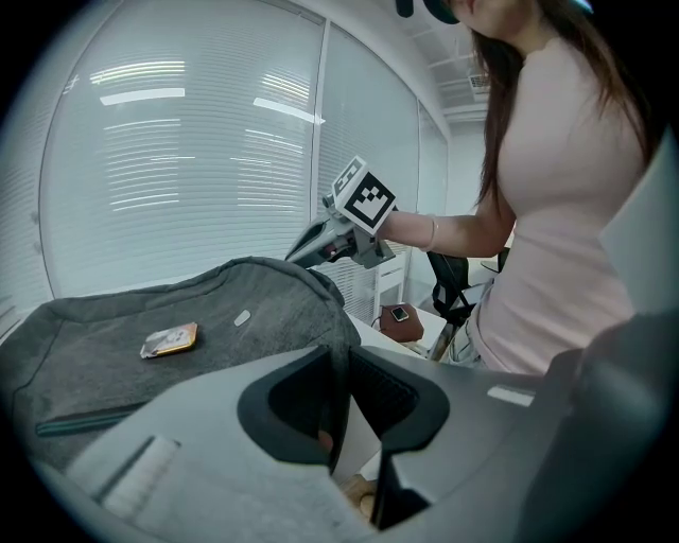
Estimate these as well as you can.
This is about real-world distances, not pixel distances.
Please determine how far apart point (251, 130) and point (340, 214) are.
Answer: Looks like 56.4 cm.
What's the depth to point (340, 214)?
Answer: Somewhere near 20.8 cm.
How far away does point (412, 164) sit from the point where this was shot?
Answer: Looks like 114.3 cm.
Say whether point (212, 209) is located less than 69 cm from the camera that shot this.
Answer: yes
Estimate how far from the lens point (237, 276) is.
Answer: The camera is 22.6 cm from point (237, 276).
